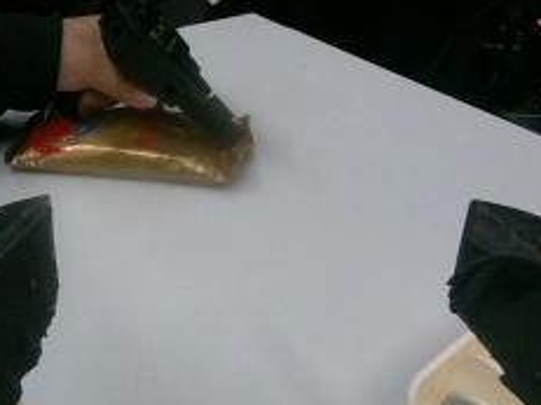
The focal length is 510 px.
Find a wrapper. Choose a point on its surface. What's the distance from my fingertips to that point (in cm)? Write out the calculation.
Where the fingertips would meet: at (242, 242), depth ≈ 11.2 cm
Wrapper: at (129, 143), depth ≈ 39.6 cm
Ahead = object depth − fingertip depth = 39.6 − 11.2 = 28.4 cm
Right of the fingertips ≈ -6.5 cm
Down from the fingertips ≈ -5.6 cm
Straight-line distance = √(ahead² + right² + down²) = √(28.4² + (-6.5)² + (-5.6)²) = 29.7 cm
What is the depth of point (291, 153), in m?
0.44
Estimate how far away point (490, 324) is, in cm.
8.7
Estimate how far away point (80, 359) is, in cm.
26.7
